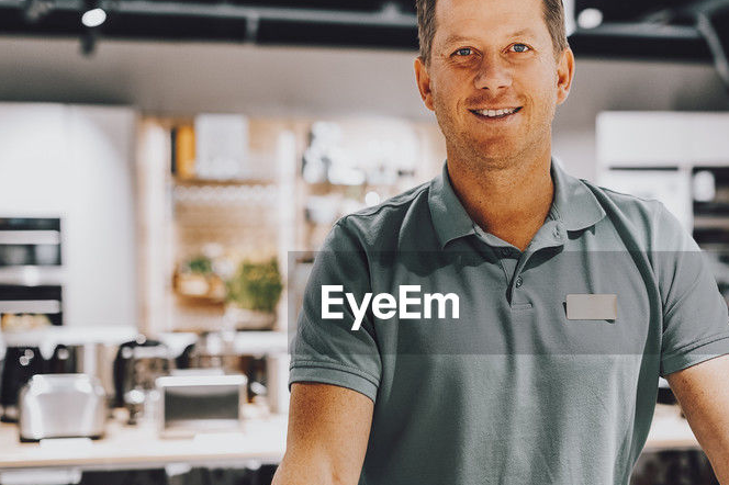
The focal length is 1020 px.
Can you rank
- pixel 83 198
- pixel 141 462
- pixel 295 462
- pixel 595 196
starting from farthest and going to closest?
pixel 83 198 > pixel 141 462 > pixel 595 196 > pixel 295 462

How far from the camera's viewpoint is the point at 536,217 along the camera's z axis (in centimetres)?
142

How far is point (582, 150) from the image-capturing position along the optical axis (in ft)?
28.2

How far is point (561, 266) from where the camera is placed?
1.40m

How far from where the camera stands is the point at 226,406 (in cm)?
338

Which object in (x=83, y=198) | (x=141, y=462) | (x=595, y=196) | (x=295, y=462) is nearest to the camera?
(x=295, y=462)

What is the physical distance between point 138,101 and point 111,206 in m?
1.04

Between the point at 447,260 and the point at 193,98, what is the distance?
7190 mm

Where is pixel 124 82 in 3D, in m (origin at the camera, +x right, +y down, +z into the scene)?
(-1.83, -1.22, 8.30)

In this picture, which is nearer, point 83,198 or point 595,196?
point 595,196

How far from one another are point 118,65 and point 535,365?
7407 millimetres

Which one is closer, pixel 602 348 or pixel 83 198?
pixel 602 348

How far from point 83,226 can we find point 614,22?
13.9 feet

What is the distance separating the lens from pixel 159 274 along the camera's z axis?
7892 millimetres

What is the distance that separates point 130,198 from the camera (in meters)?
7.75

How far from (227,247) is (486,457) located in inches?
269

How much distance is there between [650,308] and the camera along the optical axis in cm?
141

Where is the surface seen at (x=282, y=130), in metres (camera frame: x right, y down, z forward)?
(-0.61, -0.85, 8.03)

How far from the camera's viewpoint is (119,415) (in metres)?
3.77

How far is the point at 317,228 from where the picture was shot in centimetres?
800

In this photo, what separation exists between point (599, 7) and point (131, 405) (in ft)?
18.0

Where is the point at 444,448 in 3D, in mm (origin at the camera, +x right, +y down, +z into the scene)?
(104, 271, 1334)

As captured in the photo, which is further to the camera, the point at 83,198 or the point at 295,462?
the point at 83,198
